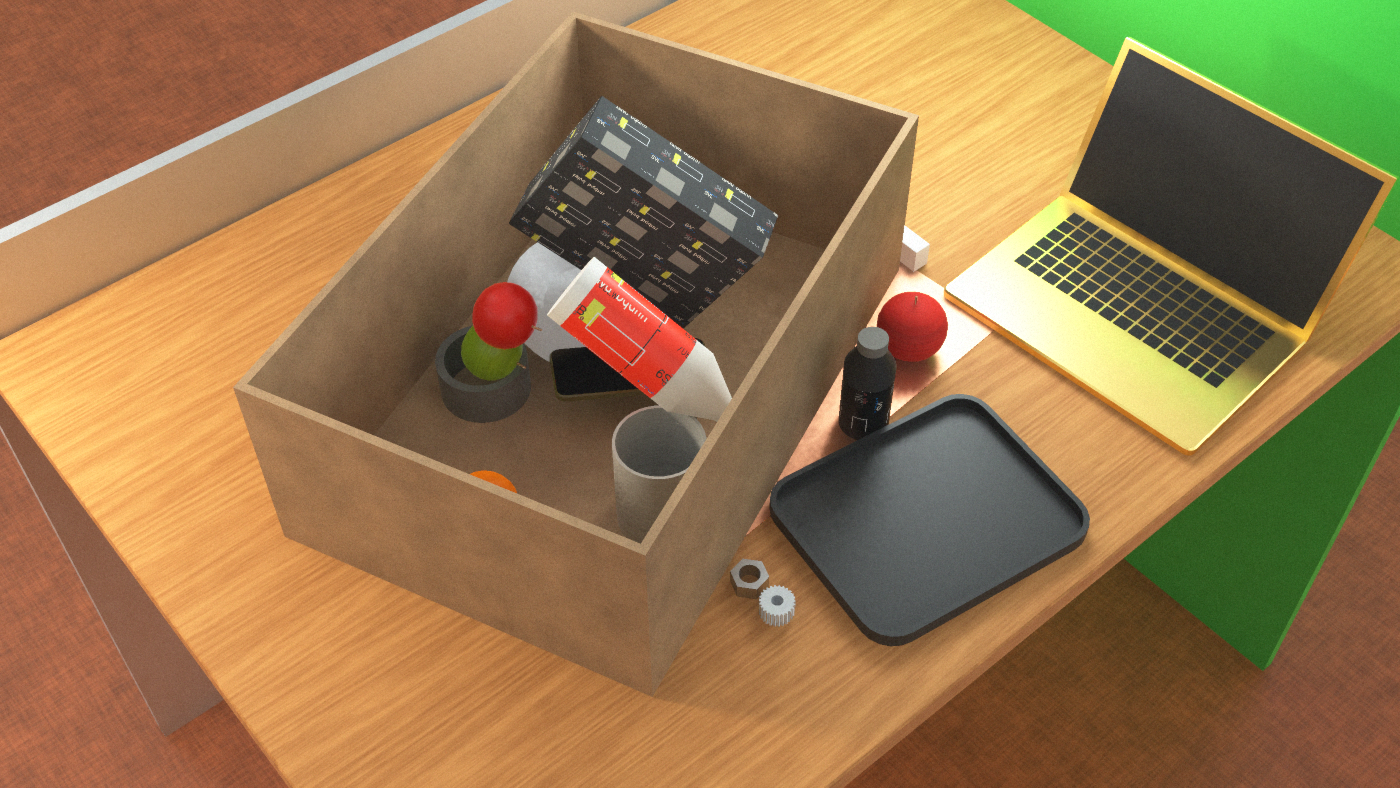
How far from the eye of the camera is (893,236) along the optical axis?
1.679 m

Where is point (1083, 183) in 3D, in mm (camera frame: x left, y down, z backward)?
(-437, -240, -1801)

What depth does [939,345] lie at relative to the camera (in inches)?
64.70

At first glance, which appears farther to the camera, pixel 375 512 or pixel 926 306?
pixel 926 306

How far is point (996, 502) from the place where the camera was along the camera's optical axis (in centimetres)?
154.9

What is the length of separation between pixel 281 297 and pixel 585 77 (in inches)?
16.34

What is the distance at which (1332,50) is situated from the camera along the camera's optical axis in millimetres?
1736

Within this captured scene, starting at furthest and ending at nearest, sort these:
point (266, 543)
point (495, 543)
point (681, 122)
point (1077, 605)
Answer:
point (1077, 605)
point (681, 122)
point (266, 543)
point (495, 543)

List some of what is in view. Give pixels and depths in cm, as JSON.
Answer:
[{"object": "tray", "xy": [927, 518], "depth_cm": 153.6}, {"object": "nut", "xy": [749, 570], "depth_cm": 149.3}]

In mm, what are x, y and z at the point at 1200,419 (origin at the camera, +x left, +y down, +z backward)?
(-508, 26, -1605)

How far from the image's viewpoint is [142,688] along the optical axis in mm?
2215

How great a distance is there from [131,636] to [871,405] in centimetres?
114.2

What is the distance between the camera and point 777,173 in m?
1.731

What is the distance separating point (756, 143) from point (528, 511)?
23.70 inches

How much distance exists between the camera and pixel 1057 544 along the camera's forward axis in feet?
4.974

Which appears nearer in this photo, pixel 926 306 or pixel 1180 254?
pixel 926 306

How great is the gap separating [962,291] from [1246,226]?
0.306 m

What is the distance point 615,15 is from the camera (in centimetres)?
204.0
